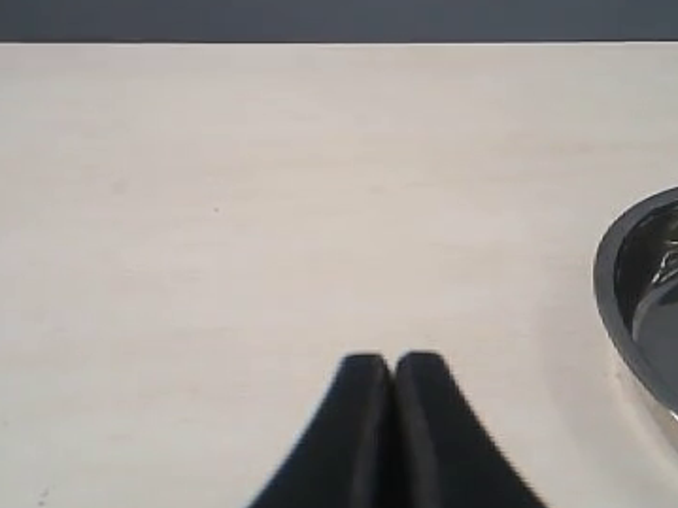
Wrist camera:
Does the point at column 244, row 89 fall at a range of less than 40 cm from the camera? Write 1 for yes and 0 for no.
0
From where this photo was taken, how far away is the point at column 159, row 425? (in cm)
The point at column 159, row 425 sits about 37.6 cm away.
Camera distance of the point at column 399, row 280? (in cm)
About 46.0 cm.
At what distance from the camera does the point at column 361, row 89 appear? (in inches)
The point at column 361, row 89 sits about 25.1 in away.
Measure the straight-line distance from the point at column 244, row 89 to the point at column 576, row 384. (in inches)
Best guess: 12.9 in.
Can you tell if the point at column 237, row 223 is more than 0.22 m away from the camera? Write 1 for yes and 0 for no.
1
